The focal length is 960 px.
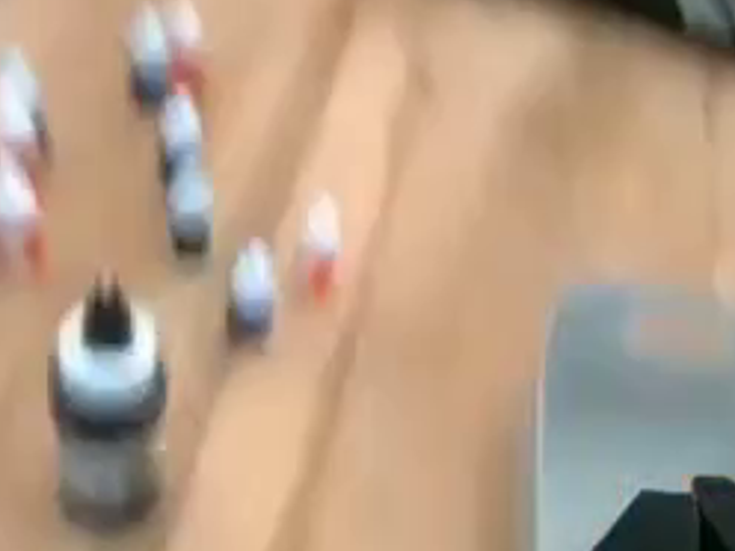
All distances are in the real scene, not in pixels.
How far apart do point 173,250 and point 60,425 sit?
0.480 ft

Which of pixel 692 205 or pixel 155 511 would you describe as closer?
pixel 155 511

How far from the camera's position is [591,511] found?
0.410 meters

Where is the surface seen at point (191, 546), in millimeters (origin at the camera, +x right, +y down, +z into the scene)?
(-64, 102, 378)

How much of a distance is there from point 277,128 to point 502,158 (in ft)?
0.410

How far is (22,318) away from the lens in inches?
17.07

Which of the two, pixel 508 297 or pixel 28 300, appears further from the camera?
pixel 508 297

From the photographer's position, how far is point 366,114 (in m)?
0.561

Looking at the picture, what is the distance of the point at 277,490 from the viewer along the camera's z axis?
15.72 inches

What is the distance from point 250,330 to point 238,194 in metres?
0.089

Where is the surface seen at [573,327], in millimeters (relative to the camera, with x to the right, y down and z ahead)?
(85, 21, 394)

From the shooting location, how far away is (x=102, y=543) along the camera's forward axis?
0.374 m

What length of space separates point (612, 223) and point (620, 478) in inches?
6.86

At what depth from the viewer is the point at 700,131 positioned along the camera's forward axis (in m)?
0.622

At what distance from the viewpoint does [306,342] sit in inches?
17.72

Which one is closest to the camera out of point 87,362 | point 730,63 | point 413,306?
point 87,362

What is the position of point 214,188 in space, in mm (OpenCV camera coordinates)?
(-70, -42, 501)

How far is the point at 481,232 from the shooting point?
0.518 meters

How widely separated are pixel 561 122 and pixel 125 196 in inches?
10.17

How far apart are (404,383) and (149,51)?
0.205m

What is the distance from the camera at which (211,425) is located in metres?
0.415

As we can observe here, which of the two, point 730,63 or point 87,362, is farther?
point 730,63

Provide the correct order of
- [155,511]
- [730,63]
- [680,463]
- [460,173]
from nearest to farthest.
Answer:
1. [155,511]
2. [680,463]
3. [460,173]
4. [730,63]
